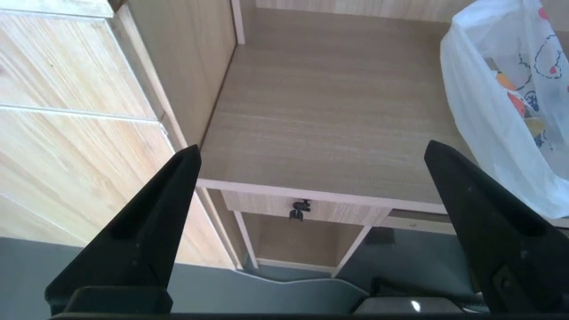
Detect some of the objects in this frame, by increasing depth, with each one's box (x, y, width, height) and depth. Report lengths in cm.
- light wood cabinet: [0, 0, 241, 268]; 32.0 cm
- light wood cabinet: [198, 0, 275, 276]; 49.9 cm
- white plastic bag: [440, 0, 129, 218]; 52.3 cm

